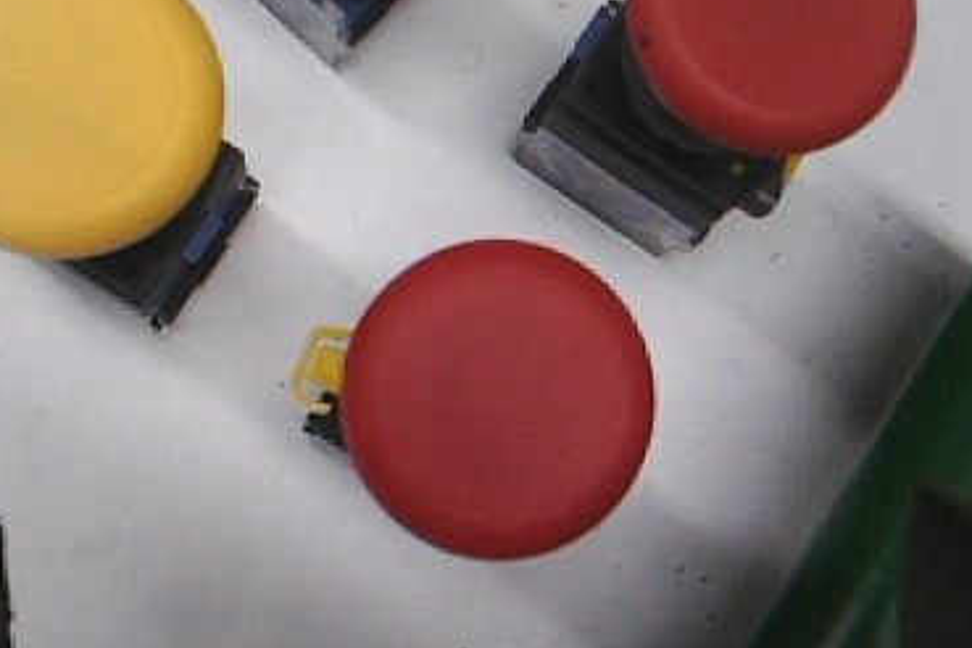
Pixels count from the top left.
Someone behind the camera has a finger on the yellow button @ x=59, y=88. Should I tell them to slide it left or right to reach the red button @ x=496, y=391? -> right
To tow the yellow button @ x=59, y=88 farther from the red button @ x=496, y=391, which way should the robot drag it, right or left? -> left
